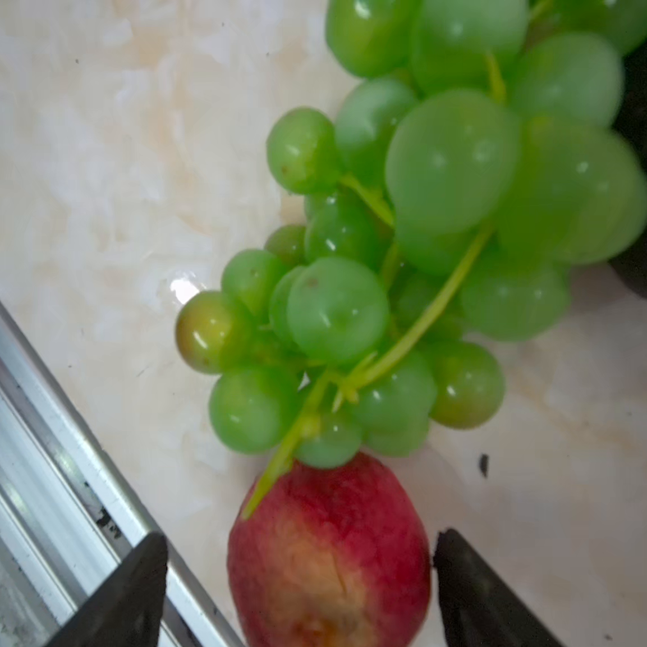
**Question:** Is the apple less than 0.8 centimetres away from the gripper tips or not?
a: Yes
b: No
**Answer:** b: No

